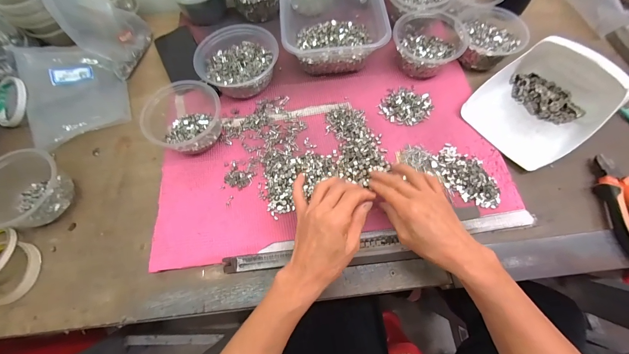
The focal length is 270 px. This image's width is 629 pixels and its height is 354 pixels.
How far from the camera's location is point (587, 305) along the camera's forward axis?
0.763 meters

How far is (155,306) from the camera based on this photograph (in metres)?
0.363

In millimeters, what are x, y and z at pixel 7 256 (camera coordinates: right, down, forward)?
(-425, 110, 377)

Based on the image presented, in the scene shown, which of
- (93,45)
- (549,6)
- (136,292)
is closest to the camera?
(136,292)

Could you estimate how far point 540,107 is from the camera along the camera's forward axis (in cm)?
44.1

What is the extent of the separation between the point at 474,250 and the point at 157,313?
402 millimetres

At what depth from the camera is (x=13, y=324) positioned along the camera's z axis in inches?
13.87

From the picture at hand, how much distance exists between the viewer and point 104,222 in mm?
410

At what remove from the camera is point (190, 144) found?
1.374 feet

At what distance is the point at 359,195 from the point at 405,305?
2.810ft

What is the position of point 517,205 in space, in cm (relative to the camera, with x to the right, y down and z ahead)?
(28.5, 4.0, 38.3)

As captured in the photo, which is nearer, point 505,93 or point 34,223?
point 34,223

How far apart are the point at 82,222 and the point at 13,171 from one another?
0.368ft

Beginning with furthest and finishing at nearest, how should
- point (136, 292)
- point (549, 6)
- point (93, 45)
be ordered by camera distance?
point (549, 6) → point (93, 45) → point (136, 292)

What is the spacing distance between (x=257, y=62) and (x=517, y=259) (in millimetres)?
491

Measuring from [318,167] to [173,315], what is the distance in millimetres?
278

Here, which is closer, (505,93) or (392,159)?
(392,159)

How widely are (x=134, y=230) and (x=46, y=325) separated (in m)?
0.148

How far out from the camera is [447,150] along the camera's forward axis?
1.383 ft

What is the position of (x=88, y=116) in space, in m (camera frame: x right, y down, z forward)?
(-0.392, -0.106, 0.474)

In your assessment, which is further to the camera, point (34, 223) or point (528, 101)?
point (528, 101)

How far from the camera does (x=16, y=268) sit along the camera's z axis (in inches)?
14.88

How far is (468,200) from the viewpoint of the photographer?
0.389 metres
